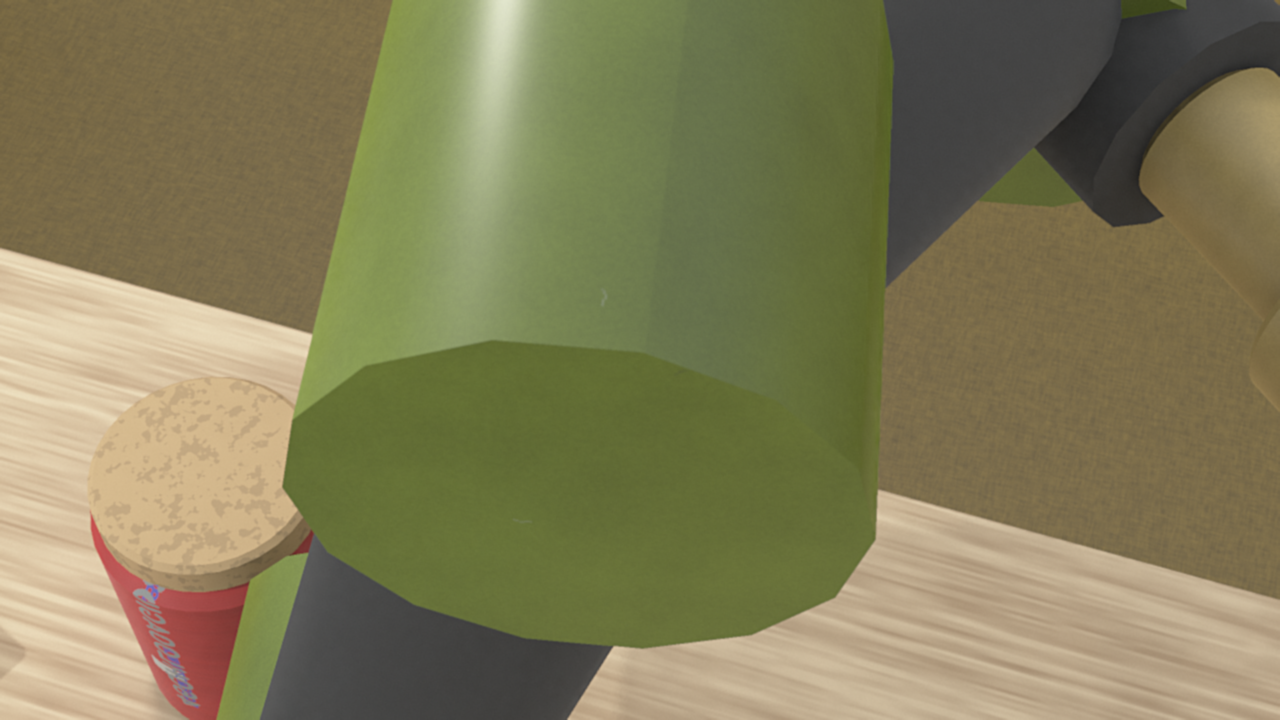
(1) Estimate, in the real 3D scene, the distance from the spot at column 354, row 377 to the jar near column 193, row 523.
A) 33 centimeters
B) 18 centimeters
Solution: A) 33 centimeters
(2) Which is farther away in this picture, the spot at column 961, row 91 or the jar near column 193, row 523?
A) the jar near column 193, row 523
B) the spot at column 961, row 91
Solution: A) the jar near column 193, row 523
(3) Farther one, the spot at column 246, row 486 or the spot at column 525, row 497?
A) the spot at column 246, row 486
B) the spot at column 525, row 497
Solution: A) the spot at column 246, row 486
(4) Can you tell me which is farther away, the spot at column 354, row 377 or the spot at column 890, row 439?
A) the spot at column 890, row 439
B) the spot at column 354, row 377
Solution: A) the spot at column 890, row 439
